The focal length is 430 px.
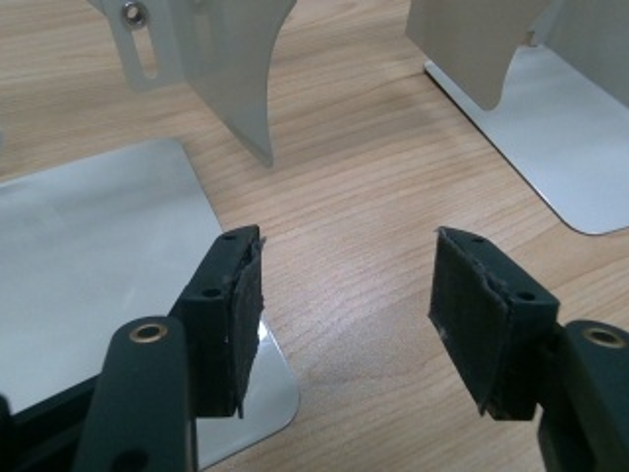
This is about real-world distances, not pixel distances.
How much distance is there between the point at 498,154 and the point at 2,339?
20.6 cm

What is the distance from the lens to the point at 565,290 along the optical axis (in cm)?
15.1

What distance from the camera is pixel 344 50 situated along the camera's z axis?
0.254 metres

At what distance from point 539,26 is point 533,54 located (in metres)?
0.017

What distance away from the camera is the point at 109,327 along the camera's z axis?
0.437 feet

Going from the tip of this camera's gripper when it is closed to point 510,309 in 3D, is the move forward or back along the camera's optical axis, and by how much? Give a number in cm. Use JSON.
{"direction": "back", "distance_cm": 4.4}

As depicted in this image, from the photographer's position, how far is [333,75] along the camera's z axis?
0.234 m

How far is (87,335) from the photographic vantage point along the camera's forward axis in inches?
5.16

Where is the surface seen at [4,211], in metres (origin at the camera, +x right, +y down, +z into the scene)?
(-0.120, -0.010, 0.162)

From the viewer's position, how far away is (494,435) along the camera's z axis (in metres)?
0.118

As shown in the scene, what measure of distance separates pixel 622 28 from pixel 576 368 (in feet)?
0.794

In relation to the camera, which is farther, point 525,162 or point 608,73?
point 608,73

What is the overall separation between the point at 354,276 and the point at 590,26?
0.692 ft

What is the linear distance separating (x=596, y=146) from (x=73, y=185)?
0.237m

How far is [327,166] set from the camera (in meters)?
0.187

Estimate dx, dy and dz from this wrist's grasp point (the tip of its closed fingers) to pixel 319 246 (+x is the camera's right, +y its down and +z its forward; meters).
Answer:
(-0.006, -0.004, 0.045)

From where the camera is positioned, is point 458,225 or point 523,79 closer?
point 458,225

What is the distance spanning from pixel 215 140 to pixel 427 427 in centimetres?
14.5

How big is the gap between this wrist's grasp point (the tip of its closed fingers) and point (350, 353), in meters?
0.034

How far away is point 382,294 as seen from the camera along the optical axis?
0.146m

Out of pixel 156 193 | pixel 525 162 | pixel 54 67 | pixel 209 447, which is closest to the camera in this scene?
pixel 209 447

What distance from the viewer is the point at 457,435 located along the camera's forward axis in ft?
0.387

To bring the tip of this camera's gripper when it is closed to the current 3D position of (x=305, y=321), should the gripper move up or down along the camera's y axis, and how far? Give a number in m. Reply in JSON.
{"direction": "down", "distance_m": 0.020}

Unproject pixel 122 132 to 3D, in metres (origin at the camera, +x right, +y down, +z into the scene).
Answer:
(-0.089, -0.048, 0.195)

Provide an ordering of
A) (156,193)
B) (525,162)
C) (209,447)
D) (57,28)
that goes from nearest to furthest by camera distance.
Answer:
(209,447) < (156,193) < (525,162) < (57,28)

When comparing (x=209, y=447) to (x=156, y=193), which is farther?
(x=156, y=193)

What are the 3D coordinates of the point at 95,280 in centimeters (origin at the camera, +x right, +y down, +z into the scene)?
(-7.5, 1.5, 14.4)
